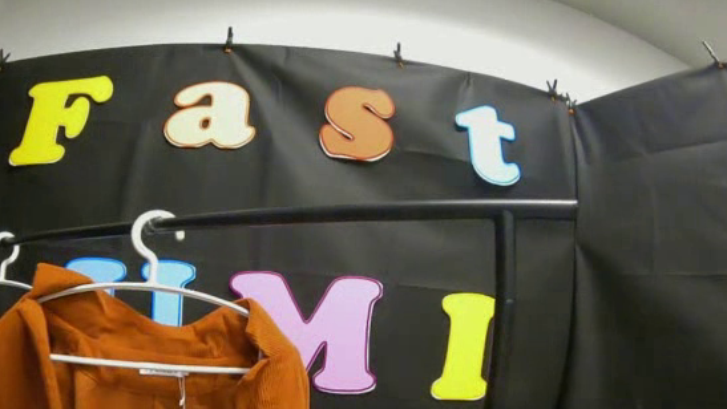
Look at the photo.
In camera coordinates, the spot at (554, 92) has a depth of 135.9 centimetres.
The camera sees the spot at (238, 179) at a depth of 104.4 centimetres.
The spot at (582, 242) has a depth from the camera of 114.9 centimetres.
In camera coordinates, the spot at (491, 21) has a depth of 155.2 centimetres.
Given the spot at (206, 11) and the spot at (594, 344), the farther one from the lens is the spot at (206, 11).
